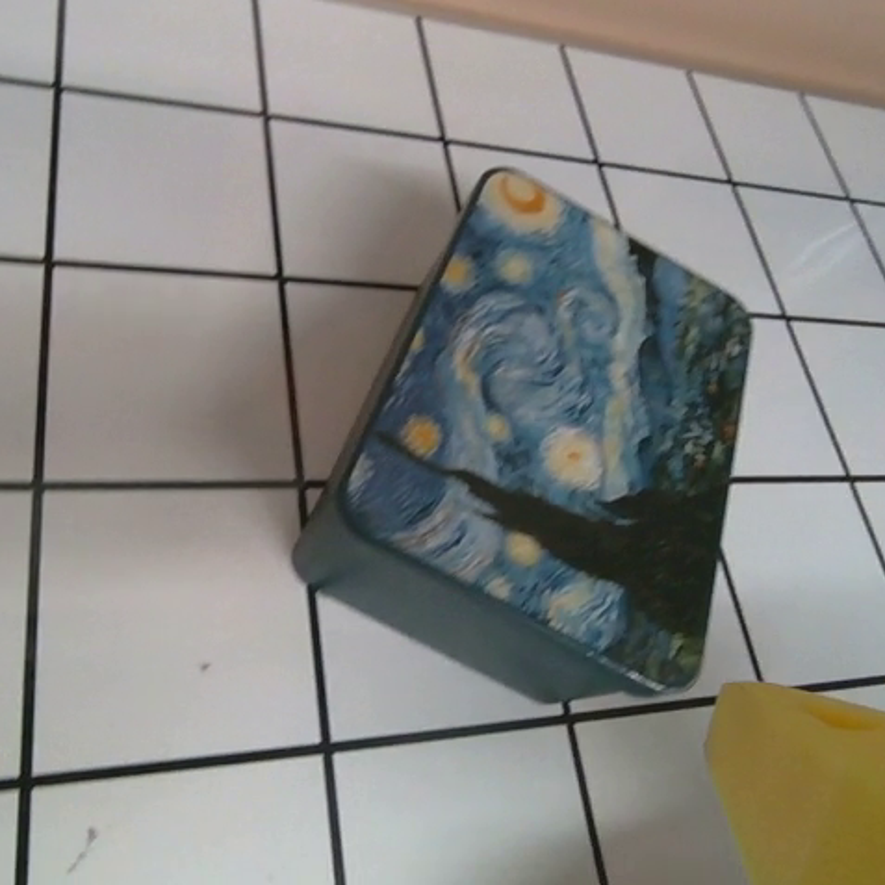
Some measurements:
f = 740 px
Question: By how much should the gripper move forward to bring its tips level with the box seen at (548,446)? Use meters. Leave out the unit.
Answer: 0.152

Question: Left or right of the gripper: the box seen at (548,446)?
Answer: right

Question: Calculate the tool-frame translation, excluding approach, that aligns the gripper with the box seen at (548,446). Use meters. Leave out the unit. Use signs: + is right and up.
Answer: [0.068, -0.036]

